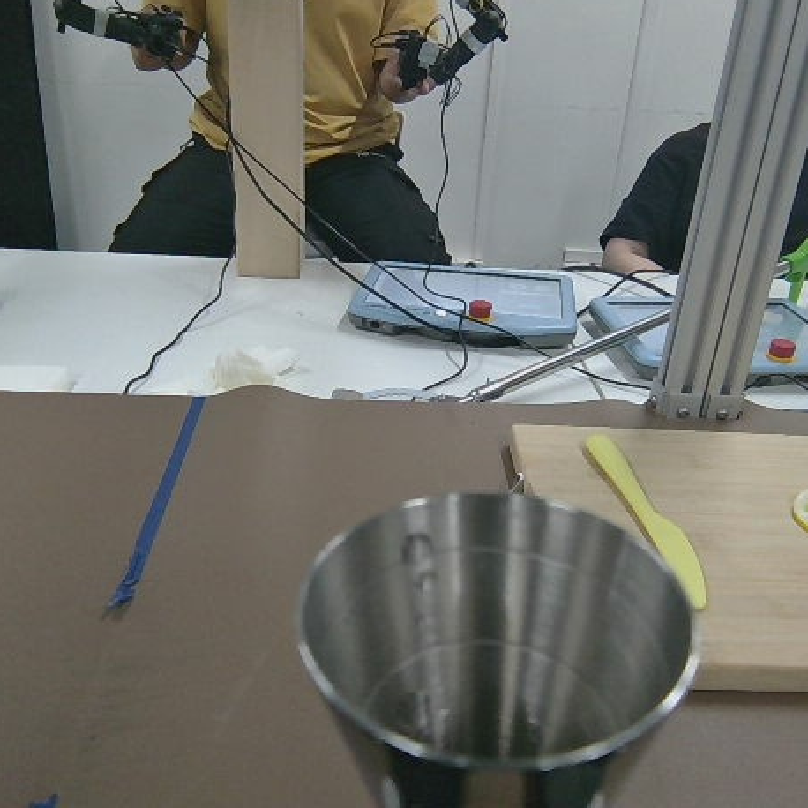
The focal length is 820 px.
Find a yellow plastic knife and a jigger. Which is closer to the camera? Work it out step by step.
Yellow plastic knife: at (665, 535), depth: about 48.1 cm
Jigger: at (496, 667), depth: about 22.9 cm
Comparison: 22.9 < 48.1
Closer to the camera: jigger
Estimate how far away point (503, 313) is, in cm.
106.4
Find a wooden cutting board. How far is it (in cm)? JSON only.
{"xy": [807, 613], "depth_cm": 43.4}
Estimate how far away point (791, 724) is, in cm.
38.7
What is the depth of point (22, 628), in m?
0.415
